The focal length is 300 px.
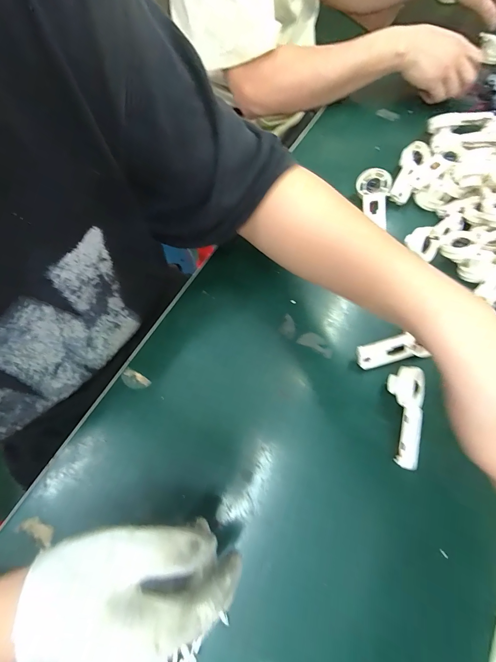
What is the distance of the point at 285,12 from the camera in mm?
475

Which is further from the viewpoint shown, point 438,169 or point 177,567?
point 438,169

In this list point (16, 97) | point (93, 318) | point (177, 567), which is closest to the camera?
point (16, 97)

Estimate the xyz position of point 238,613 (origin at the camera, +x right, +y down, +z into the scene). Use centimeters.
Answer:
(-0.8, 22.8, 24.5)

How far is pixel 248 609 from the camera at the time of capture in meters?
0.246

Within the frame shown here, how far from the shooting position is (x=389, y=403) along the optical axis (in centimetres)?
31.0

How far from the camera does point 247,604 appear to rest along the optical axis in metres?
0.247

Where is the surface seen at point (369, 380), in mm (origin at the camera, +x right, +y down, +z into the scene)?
(129, 53, 322)

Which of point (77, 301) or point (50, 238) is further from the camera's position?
point (77, 301)

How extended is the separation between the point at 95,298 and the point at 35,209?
13.0 centimetres

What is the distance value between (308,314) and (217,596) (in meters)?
0.257

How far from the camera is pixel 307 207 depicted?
24.8 cm

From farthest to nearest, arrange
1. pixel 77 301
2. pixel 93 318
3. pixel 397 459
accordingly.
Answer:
pixel 93 318, pixel 77 301, pixel 397 459

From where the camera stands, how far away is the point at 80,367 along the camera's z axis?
12.61 inches

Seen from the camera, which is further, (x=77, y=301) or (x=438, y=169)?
(x=438, y=169)

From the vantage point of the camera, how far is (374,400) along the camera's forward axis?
0.315 meters

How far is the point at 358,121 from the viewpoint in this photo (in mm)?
494

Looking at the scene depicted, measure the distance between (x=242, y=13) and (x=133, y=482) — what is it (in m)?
0.577

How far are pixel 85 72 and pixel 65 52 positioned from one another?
1.1 cm

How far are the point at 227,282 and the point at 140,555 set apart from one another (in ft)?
0.852

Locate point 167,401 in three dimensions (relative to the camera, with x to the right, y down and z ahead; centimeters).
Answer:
(-8.1, 7.1, 30.7)

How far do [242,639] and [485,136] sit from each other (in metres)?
0.613

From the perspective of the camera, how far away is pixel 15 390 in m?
0.262
